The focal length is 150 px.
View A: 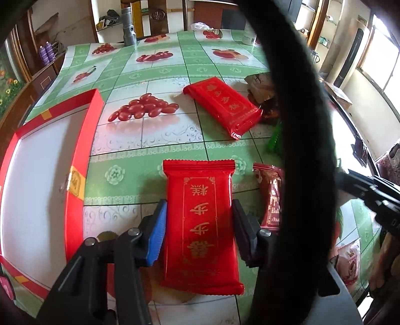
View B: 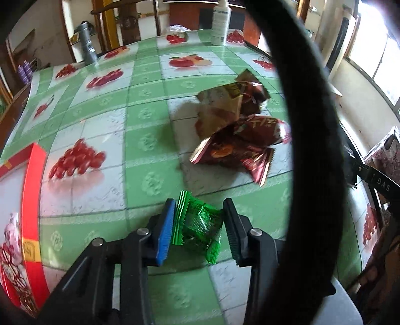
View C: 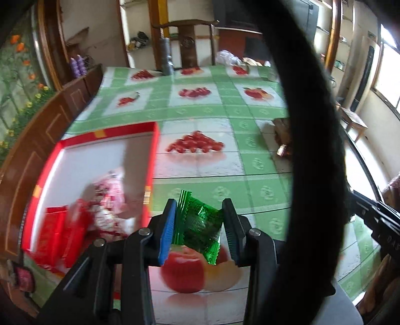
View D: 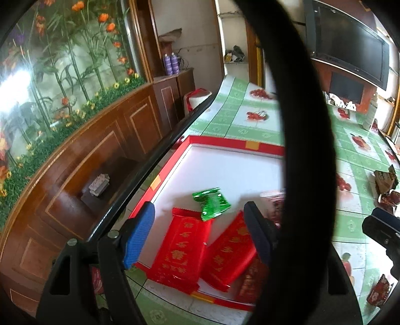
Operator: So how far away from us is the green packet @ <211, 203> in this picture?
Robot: 0.202 metres.
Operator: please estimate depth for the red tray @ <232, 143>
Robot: 0.298 metres.
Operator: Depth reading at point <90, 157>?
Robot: 0.743 metres.
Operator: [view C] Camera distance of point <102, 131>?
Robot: 0.252 metres.
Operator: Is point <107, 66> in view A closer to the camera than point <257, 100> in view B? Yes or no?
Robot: No.
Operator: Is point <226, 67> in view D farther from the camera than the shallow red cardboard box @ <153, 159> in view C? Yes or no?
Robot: Yes.
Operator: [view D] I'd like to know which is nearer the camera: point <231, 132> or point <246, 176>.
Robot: Point <246, 176>.
